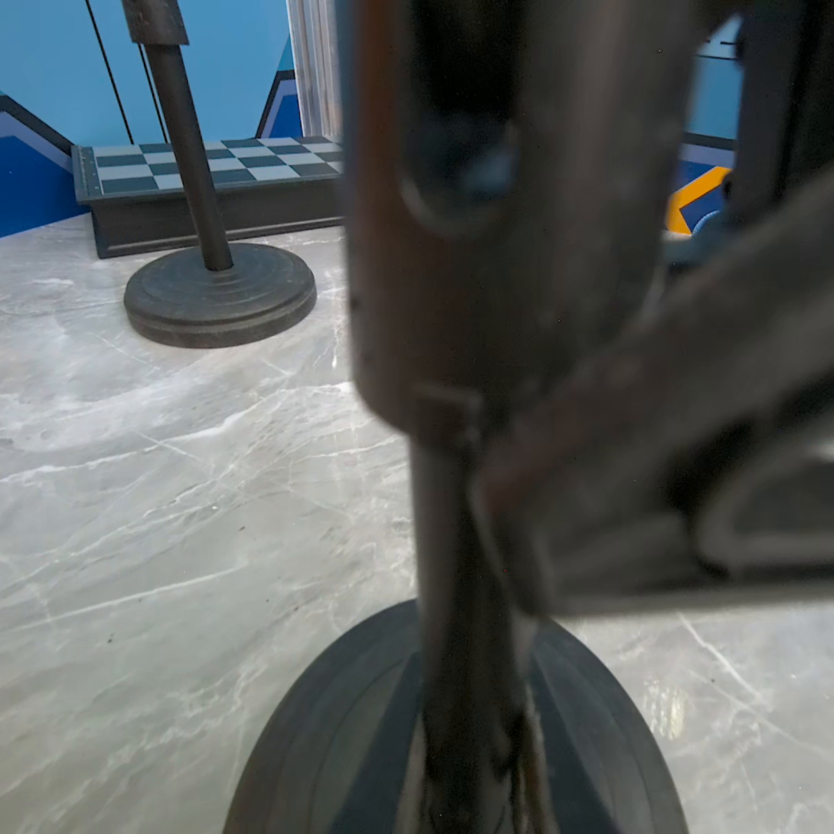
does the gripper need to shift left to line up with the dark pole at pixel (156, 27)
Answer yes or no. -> yes
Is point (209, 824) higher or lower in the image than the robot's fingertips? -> lower
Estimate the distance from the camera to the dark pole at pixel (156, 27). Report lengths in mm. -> 226
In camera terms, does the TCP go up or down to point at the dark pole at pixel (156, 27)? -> up
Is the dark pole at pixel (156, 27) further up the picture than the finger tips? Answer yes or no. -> yes
